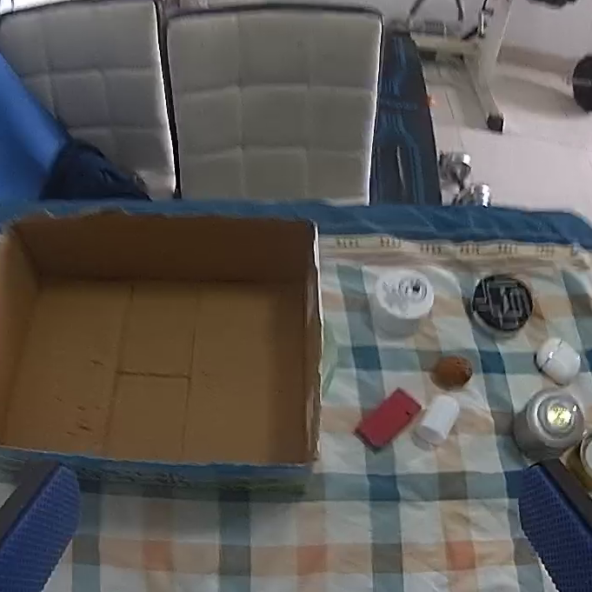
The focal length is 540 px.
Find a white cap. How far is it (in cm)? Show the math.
Location: (435, 419)
Edges: (427, 443), (450, 394)
Size in pixels = √((450 - 427)² + (443 - 394)²) = 54 px
Physical size ≈ 5.6 cm
Distance = focal length × physical size / size in pixels = 540 × 5.6 / 54 = 56.0 cm
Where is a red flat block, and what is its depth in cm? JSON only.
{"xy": [387, 419], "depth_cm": 53.8}
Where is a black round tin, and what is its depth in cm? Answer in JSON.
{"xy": [502, 304], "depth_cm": 60.0}
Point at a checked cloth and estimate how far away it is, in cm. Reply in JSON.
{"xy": [296, 584], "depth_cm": 44.4}
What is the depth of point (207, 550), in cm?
45.6
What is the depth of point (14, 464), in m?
0.461
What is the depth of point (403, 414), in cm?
54.2
